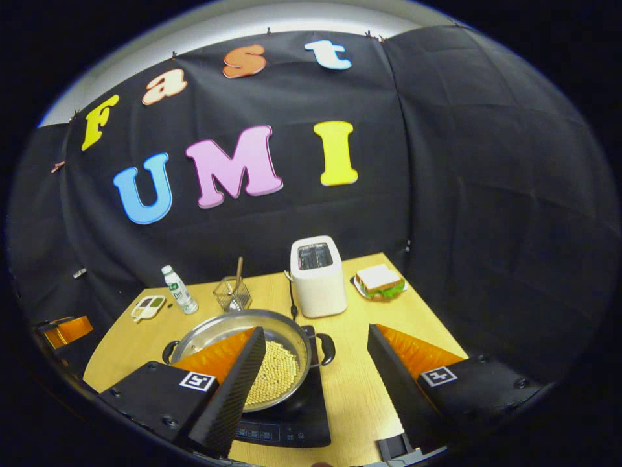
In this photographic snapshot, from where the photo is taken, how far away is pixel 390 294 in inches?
20.34

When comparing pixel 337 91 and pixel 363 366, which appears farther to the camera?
pixel 337 91

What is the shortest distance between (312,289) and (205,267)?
25.19 inches

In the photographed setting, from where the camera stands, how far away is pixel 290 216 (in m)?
0.85

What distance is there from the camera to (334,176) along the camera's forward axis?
0.82 m

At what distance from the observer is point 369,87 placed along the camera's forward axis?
68.1 cm

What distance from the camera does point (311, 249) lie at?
2.052 feet

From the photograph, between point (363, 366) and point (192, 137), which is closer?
point (363, 366)

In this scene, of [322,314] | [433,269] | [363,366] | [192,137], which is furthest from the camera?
[433,269]

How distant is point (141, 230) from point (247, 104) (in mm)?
786

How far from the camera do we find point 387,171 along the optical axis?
853mm

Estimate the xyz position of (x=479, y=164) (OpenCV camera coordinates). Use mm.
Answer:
(637, -305, 551)

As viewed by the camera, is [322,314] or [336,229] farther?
[336,229]

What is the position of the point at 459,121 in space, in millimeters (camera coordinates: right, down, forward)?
(585, -511, 542)

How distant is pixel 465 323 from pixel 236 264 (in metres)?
1.20

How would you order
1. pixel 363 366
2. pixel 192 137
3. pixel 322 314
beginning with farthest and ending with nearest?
pixel 192 137
pixel 322 314
pixel 363 366

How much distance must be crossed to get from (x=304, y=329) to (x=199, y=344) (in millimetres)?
251

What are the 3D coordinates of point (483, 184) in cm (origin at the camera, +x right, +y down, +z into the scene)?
(65.5, -21.9, 56.6)

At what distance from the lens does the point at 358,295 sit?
1.940 feet

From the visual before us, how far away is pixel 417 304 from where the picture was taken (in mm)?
488

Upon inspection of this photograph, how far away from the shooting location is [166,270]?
553 millimetres

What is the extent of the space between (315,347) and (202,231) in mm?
703

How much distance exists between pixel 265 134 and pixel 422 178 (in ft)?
2.34
